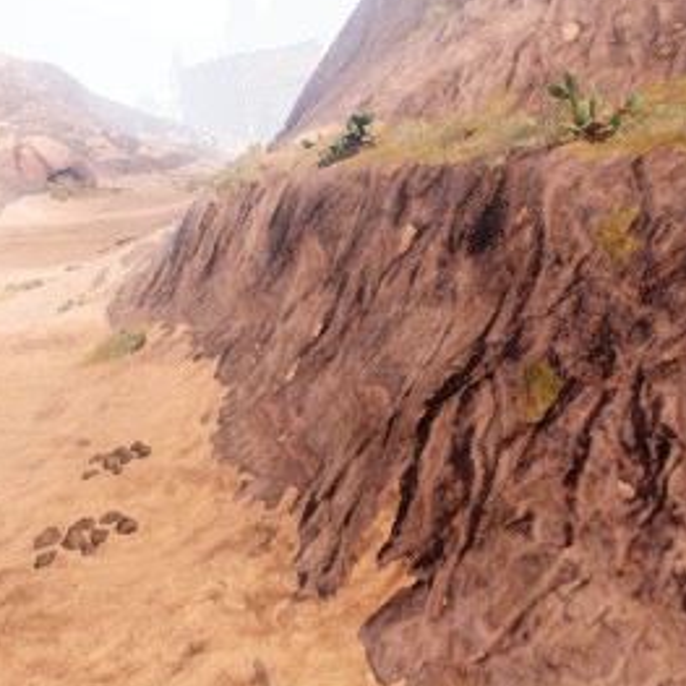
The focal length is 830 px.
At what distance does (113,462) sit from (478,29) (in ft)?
27.8

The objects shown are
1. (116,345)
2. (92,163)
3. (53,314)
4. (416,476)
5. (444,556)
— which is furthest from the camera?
(92,163)

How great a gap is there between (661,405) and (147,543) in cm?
363

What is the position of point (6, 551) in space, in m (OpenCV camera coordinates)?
(-2.53, 1.50, 6.39)

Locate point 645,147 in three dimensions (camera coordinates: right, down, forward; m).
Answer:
(2.08, -1.41, 5.97)

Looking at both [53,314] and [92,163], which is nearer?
[53,314]

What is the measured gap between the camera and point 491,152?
297 inches

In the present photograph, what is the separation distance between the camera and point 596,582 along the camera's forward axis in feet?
13.4

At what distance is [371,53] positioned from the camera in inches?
737

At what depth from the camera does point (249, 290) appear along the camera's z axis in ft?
32.1

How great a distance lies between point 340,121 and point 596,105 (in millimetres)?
7184

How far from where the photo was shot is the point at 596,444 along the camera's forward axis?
457cm

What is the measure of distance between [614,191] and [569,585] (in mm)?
2814

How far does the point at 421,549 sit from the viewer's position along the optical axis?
15.6 ft

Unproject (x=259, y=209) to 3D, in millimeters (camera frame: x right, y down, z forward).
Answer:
(-1139, -1826, 11054)

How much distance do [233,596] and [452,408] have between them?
1.72 metres

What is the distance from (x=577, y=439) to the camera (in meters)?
4.64

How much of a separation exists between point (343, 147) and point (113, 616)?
6.52 metres

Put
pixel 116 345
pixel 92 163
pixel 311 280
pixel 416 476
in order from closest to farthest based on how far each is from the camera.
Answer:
pixel 416 476 < pixel 311 280 < pixel 116 345 < pixel 92 163

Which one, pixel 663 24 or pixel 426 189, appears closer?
pixel 426 189

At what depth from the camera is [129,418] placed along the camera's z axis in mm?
8295

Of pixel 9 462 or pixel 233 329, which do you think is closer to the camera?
pixel 9 462

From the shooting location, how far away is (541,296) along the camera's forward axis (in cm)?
564
